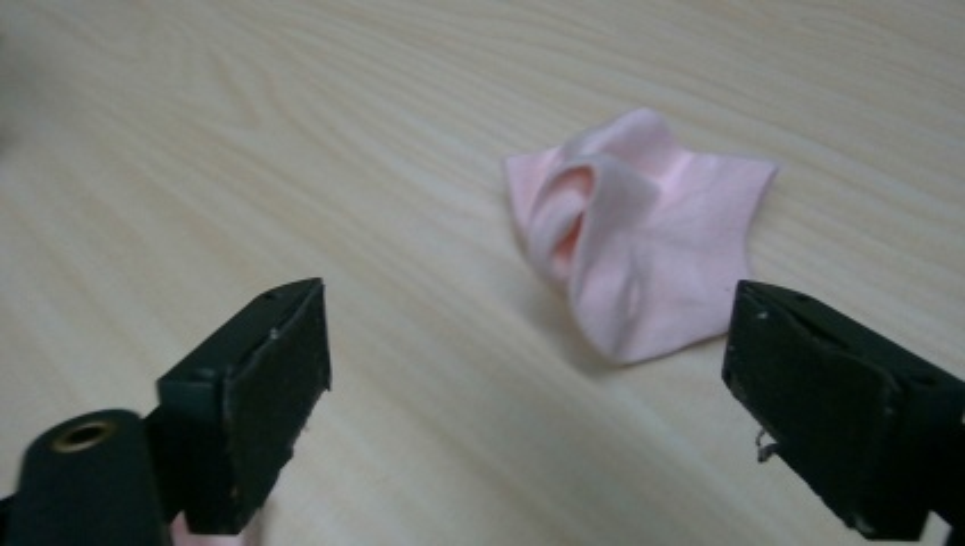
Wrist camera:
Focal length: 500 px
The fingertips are 72 mm off the table.
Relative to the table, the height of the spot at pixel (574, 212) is 37 mm.
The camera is 178 mm above the table.
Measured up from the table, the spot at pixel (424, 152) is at 0 mm.
